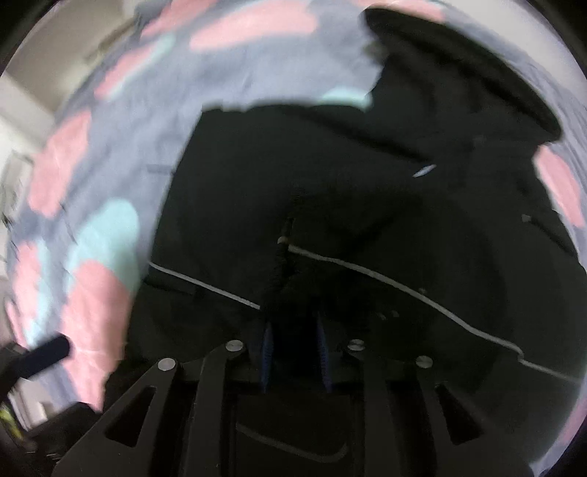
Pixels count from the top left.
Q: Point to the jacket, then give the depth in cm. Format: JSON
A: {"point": [366, 205], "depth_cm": 16}
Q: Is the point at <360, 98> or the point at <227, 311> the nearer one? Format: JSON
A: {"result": "point at <227, 311>"}
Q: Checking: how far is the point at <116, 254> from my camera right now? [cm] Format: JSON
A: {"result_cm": 20}
